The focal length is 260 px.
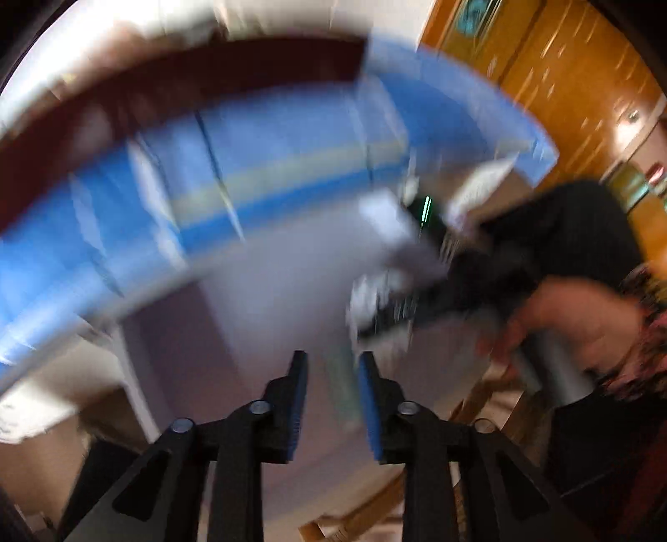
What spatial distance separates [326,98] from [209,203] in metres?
0.10

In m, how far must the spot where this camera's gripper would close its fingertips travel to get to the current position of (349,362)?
0.23

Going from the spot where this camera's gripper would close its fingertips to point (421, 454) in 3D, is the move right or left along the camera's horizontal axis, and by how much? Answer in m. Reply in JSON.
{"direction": "right", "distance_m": 0.028}

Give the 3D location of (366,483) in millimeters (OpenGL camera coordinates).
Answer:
(48, -265, -274)

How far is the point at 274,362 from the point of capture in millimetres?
326

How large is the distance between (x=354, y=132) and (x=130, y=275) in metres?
0.16

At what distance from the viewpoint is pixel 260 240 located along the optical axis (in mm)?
397

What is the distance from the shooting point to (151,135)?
0.292 feet

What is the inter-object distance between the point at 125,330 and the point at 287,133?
0.28m

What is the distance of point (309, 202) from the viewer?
146 millimetres

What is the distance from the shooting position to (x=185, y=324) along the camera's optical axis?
1.034 feet

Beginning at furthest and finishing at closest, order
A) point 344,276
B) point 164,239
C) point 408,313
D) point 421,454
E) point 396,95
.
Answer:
point 344,276
point 408,313
point 396,95
point 164,239
point 421,454

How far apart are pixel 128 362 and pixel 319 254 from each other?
1.045ft

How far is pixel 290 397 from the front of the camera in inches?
3.71

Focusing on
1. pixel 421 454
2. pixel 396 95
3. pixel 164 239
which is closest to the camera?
pixel 421 454

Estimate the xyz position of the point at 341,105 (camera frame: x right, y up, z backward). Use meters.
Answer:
(0.007, 0.119, -0.135)

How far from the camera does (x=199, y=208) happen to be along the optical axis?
0.11m

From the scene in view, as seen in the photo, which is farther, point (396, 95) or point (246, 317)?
point (246, 317)

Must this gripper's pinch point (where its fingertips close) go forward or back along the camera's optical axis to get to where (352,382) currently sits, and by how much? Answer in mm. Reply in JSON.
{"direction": "forward", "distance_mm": 206}

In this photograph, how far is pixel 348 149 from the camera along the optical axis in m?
0.14

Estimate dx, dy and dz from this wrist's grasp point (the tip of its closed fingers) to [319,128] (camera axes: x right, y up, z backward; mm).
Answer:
(-7, 131, -1)

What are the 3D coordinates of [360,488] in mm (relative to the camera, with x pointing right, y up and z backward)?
(39, -270, -270)

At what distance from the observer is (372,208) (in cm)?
48.4

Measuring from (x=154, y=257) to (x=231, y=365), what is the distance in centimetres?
23.5

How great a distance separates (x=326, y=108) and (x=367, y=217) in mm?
349

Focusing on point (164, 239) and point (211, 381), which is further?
point (211, 381)

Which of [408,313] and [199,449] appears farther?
[408,313]
